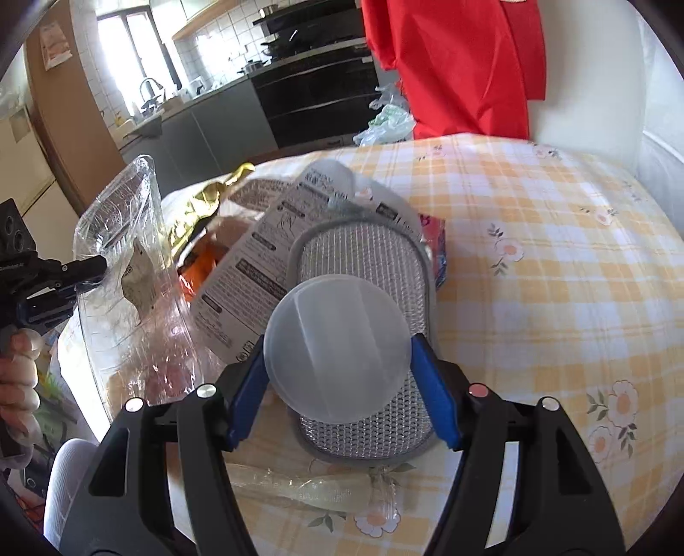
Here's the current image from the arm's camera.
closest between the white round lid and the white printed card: the white round lid
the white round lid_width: 64 mm
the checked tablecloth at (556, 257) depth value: 188 mm
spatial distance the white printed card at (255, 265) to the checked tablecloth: 261 mm
